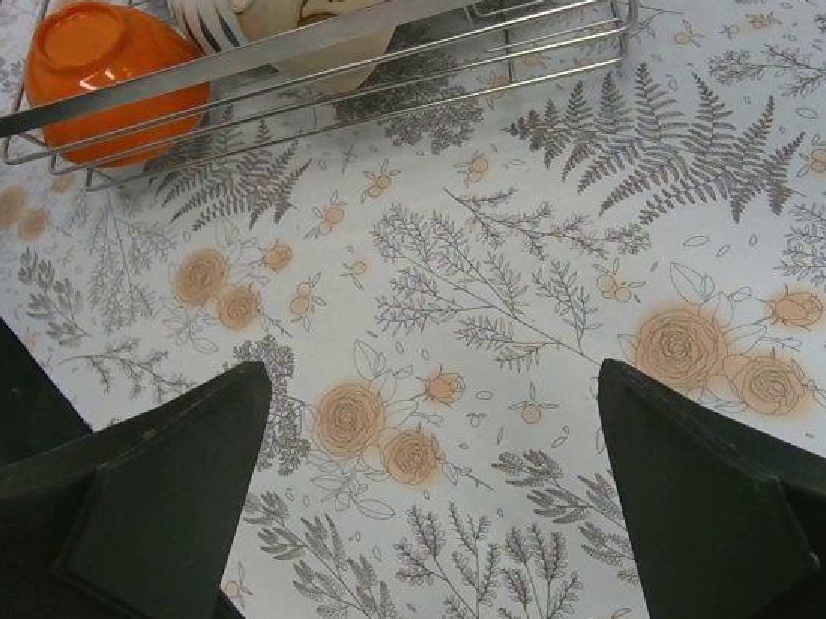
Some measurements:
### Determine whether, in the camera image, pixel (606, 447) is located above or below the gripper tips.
below

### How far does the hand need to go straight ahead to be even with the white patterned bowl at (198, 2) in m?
0.302

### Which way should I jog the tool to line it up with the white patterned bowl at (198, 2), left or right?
left

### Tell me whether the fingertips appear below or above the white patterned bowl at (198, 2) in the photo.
below

